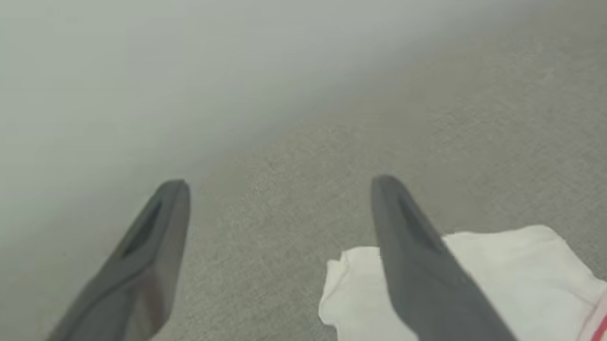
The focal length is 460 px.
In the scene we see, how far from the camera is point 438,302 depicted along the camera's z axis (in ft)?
0.243

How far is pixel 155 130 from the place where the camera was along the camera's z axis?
468mm

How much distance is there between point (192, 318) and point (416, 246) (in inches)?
8.41

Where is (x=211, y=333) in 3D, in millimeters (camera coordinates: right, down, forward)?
(-50, 90, 257)

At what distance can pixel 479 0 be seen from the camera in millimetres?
577

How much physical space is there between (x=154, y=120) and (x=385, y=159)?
0.252 m

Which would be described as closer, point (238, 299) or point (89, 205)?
point (238, 299)

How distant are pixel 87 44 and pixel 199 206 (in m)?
0.180

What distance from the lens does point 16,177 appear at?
42.9cm

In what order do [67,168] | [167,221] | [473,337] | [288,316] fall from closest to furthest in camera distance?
[473,337]
[167,221]
[288,316]
[67,168]

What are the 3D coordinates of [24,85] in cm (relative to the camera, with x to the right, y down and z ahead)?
(-23.2, -7.1, 38.1)

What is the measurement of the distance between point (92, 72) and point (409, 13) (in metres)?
0.350

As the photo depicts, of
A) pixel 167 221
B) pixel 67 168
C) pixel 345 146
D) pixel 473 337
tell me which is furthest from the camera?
pixel 67 168

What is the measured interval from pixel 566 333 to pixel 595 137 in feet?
0.467

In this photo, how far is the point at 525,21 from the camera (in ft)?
1.346

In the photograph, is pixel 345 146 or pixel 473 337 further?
pixel 345 146

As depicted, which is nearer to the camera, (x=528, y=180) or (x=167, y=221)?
(x=167, y=221)

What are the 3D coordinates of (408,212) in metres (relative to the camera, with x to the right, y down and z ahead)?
(0.021, 0.008, 0.091)

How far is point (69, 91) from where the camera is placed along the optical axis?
1.319ft

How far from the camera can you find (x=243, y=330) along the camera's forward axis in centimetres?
25.4

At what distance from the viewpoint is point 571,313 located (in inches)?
8.67

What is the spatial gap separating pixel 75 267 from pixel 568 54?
40.4 cm

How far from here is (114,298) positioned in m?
0.073
